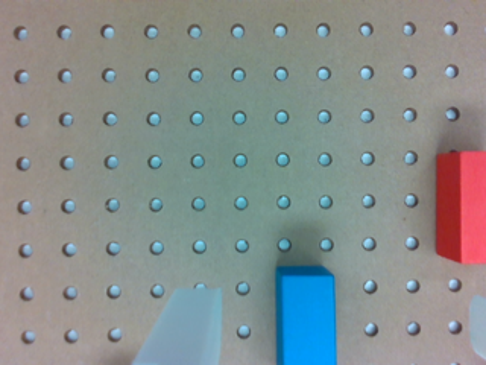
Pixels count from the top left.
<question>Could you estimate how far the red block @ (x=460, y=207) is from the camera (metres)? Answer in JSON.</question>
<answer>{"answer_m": 0.250}</answer>
